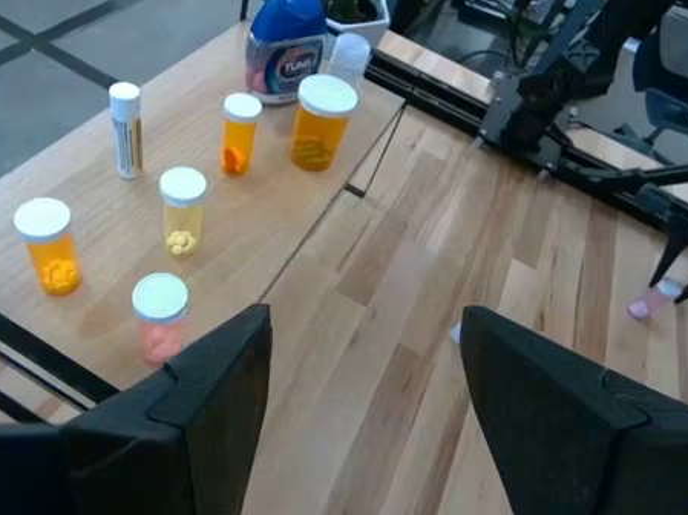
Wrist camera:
Operator: Forward distance along the gripper's pointing direction, fingertips to the small white bottle located at x=124, y=92? A rough figure will do.
Robot: 23 centimetres.
Operator: Need to align with the small white bottle located at x=124, y=92: what's my horizontal and vertical correction? A rough figure will do.
Robot: Left: 14 centimetres, up: 4 centimetres.
